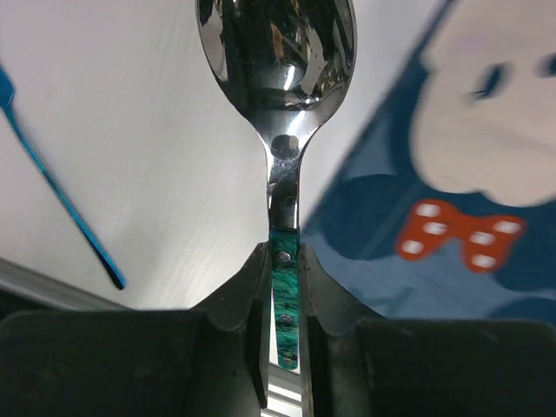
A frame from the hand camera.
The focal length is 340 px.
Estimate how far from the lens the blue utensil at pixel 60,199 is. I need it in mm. around 248 mm
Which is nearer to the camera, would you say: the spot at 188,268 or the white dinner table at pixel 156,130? the white dinner table at pixel 156,130
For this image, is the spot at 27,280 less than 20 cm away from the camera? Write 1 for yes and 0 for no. 0
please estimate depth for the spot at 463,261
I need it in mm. around 245 mm
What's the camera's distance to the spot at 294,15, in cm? around 10.4 cm
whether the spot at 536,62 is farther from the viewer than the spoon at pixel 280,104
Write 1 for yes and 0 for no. 1
